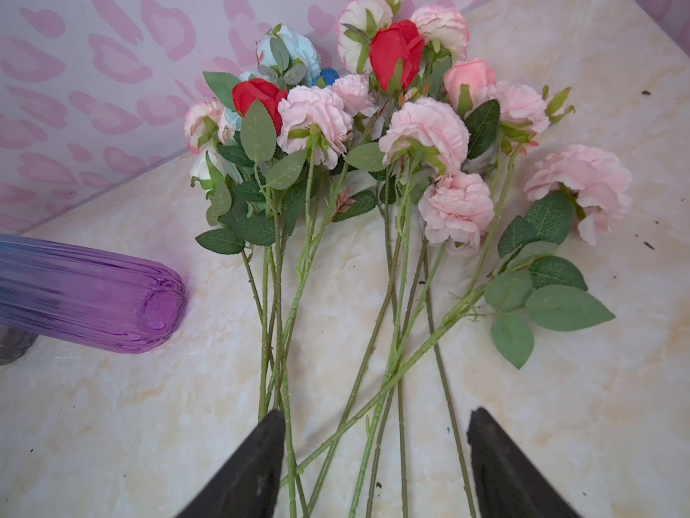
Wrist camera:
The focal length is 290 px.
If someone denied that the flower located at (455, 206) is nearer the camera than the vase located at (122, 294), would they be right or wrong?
Wrong
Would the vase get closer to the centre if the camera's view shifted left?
Yes
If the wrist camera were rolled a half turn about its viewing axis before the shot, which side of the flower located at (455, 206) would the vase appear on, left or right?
Right
